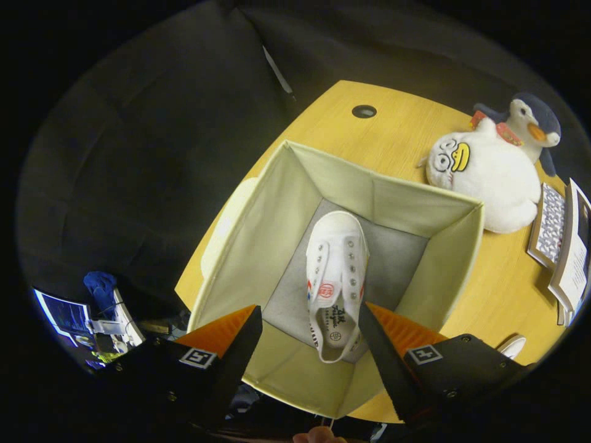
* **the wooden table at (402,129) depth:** 32.6 centimetres
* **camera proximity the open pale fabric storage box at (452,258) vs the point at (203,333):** the point at (203,333)
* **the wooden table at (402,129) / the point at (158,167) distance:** 72.3 centimetres
